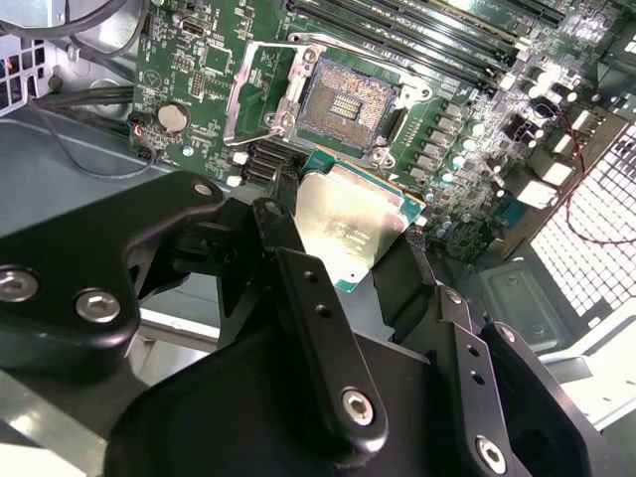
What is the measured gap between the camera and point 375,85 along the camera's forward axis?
265 mm

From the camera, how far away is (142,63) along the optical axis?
263 millimetres

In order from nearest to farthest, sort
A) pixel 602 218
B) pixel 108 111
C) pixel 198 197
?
pixel 198 197 < pixel 602 218 < pixel 108 111

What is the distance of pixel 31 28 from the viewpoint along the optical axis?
179 mm

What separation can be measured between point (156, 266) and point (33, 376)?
4.4cm

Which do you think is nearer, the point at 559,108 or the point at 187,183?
the point at 187,183

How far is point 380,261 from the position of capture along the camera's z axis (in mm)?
155

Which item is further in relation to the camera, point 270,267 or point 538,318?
point 538,318

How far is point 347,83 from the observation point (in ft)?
0.869

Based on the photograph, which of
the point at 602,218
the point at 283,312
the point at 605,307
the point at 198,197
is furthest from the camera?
the point at 602,218

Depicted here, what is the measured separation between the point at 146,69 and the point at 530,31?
25.1 cm

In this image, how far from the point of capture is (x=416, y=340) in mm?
110

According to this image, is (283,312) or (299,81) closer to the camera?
(283,312)

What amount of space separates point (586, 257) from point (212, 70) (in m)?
0.273

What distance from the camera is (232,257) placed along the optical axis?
0.110 metres

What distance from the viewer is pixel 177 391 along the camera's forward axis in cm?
6.1

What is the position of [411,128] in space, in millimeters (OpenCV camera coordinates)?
(69, -78, 283)

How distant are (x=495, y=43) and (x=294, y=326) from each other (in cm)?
25.1

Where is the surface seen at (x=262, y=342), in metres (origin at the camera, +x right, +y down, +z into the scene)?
(-0.010, 0.021, 0.076)

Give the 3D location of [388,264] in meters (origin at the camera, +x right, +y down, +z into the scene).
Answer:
(0.027, 0.011, 0.150)

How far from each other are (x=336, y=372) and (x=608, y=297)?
22.5cm

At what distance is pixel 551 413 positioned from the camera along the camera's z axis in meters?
0.091
